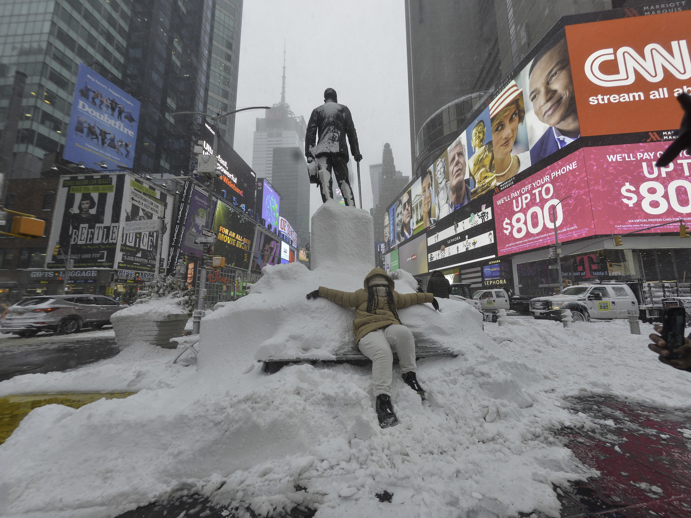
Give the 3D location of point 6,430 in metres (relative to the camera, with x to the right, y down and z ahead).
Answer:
(-3.12, 1.59, 2.92)

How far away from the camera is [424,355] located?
341cm

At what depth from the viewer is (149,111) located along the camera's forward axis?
43.1 metres

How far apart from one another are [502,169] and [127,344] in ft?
108

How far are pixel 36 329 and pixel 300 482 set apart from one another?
47.2ft

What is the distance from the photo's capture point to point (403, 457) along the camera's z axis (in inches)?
86.2

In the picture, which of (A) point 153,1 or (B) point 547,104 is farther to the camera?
(A) point 153,1

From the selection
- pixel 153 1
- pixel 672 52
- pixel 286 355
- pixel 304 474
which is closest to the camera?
pixel 304 474

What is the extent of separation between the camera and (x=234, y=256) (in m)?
33.6

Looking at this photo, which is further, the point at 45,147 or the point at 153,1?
the point at 153,1

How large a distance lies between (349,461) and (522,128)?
32.1m

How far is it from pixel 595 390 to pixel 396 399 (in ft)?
8.97

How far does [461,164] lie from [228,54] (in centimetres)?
5336

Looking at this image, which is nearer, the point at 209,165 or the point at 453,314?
the point at 453,314

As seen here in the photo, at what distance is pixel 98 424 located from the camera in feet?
7.88

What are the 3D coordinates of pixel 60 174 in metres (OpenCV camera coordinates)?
(-25.63, -7.67, 28.39)

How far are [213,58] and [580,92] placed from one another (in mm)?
61661

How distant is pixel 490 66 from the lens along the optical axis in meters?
53.3

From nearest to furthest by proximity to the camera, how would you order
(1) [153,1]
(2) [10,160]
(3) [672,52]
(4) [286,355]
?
(4) [286,355] → (2) [10,160] → (3) [672,52] → (1) [153,1]

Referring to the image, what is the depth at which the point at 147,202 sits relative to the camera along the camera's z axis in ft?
93.3

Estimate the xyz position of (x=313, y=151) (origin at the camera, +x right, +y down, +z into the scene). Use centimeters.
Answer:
(-62, -217, 608)

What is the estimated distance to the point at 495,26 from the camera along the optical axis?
54.6 metres

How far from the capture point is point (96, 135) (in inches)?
1050
